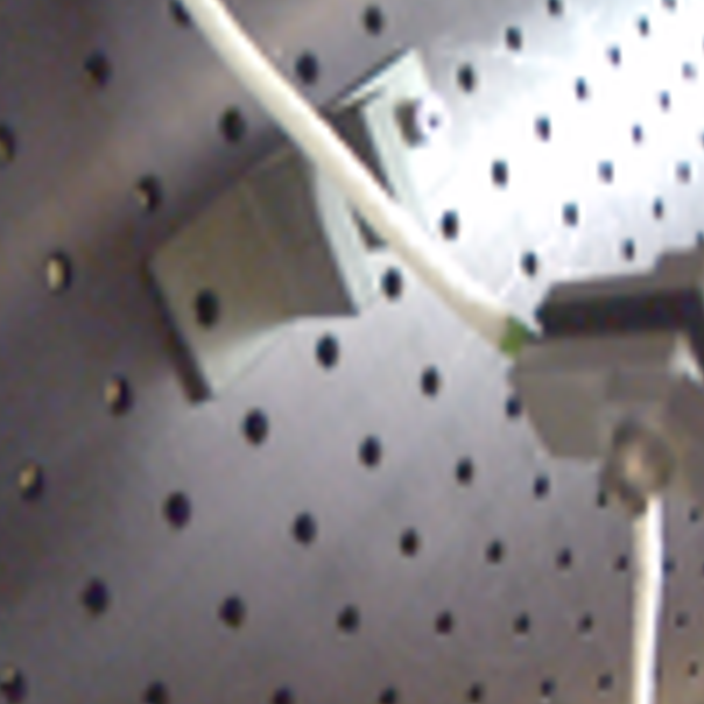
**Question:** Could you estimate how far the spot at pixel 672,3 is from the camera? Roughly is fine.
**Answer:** ~0.28 meters.

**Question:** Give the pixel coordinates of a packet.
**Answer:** I can't see the packet here.

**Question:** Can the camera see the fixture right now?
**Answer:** Yep.

